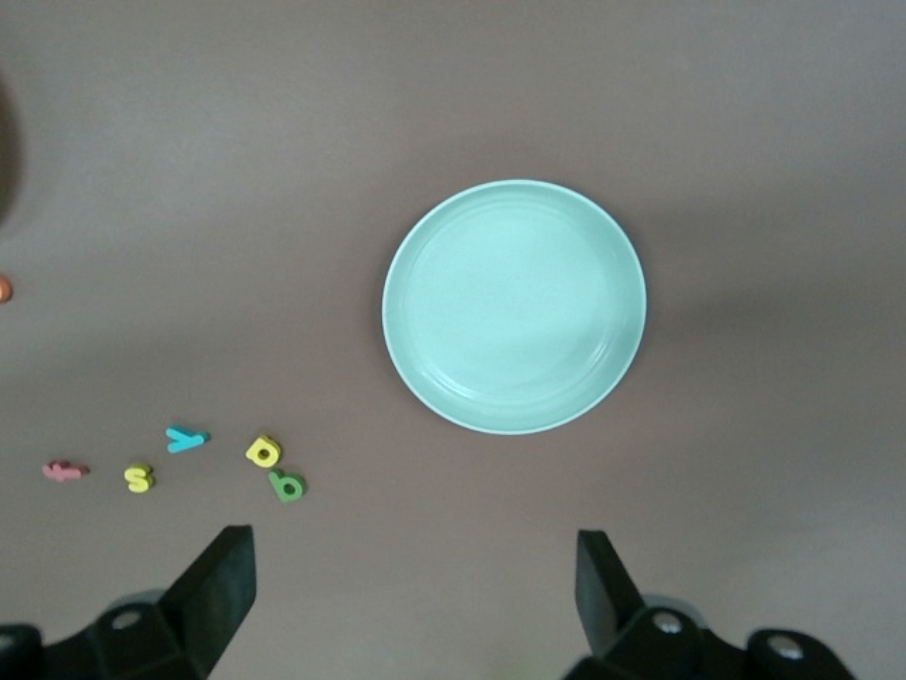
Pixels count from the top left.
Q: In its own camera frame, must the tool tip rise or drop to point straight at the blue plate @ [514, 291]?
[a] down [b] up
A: b
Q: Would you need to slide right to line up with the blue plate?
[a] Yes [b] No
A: a
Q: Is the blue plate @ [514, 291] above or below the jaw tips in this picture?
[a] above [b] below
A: a
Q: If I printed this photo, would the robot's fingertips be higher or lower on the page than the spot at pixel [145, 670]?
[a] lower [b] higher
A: b
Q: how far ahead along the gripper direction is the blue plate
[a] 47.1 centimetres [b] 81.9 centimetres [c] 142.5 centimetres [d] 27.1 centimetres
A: d
